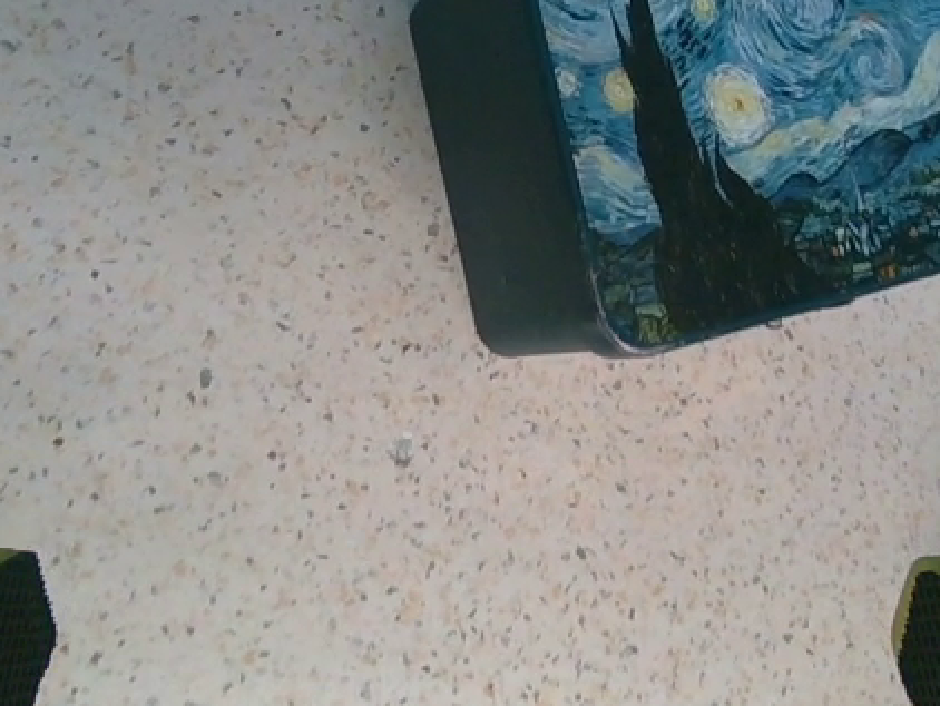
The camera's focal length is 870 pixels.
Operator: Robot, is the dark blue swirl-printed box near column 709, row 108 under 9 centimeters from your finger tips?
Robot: no
